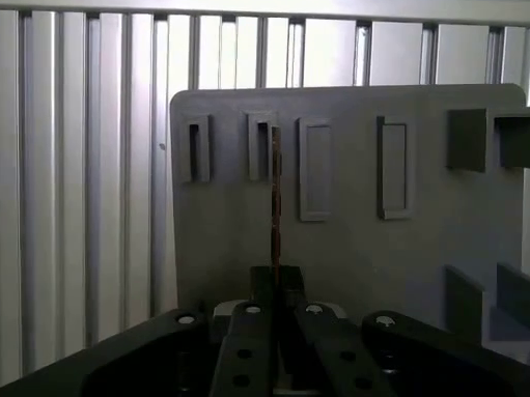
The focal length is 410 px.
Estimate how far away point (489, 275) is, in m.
0.24
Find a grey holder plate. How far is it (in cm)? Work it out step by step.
Position in the image: (388, 206)
Opposite edges: (174, 206), (521, 206)
Span in pixels = 521 - 174 = 347 px
Real span ~ 20.6 cm
Depth = focal length * real span / span in pixels = 410 * 20.6 / 347 = 24.3 cm
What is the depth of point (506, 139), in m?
0.23
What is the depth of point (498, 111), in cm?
20.0
